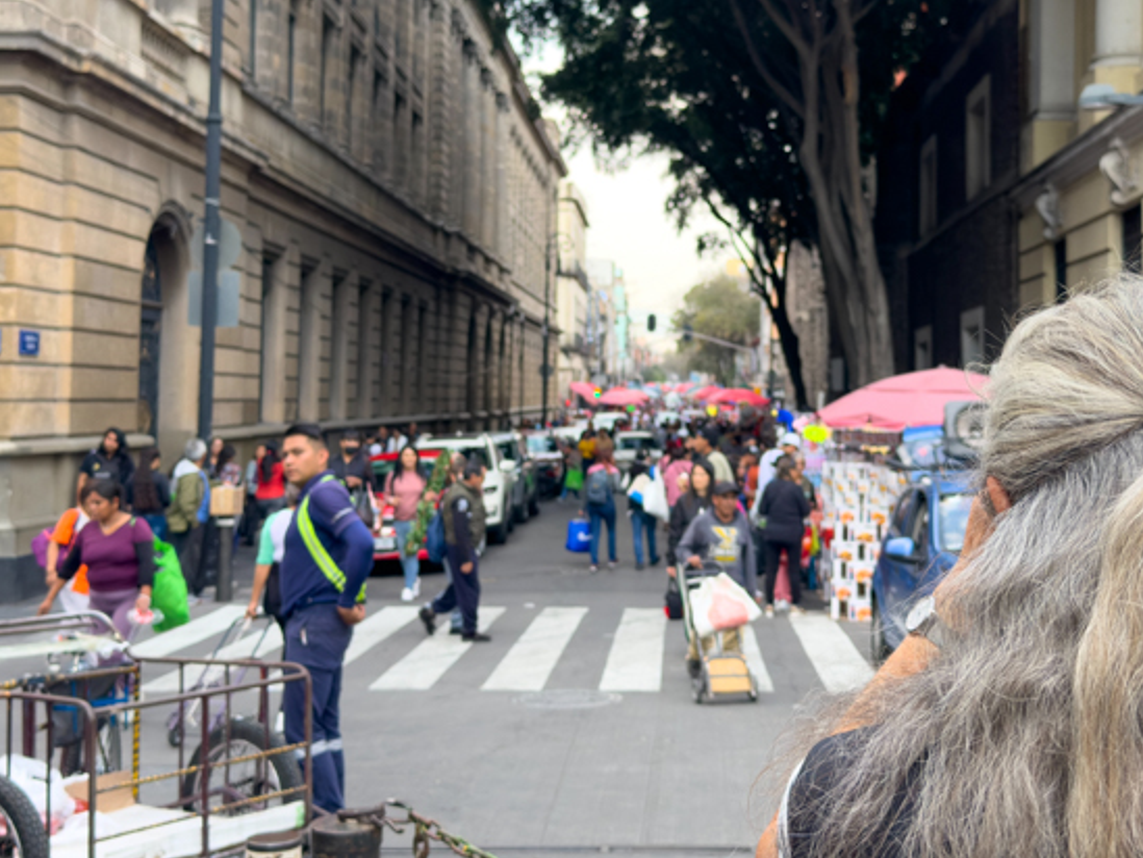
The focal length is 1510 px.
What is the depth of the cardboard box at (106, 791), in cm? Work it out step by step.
Opposite edges: (65, 792), (135, 786)
Real size ≈ 30.1 cm
Size in pixels = √((135 - 65)² + (792 - 786)²) = 70 px
Distance = focal length × real size / size in pixels = 1510 × 30.1 / 70 = 649.3 cm
